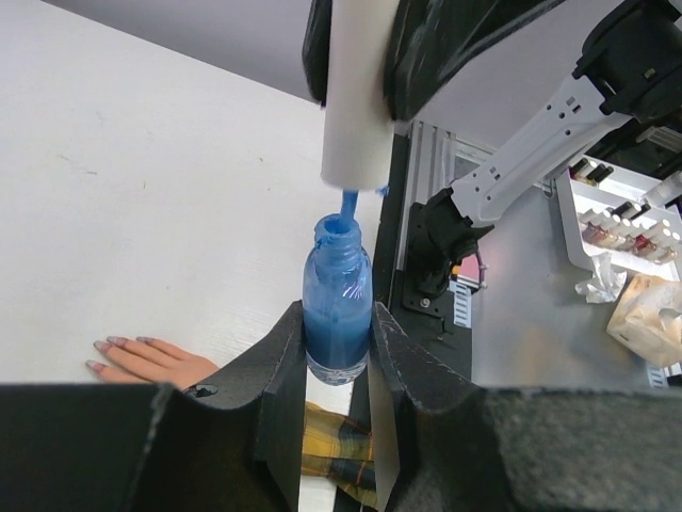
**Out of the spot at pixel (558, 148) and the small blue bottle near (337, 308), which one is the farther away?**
Looks like the spot at pixel (558, 148).

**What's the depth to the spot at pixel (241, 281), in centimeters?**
Depth: 55.7 centimetres.

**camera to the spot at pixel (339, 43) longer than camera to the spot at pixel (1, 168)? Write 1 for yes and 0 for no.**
0

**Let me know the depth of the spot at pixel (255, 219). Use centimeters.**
Estimated at 60.8 centimetres.

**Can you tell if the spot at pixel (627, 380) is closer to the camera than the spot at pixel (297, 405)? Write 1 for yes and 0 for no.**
0

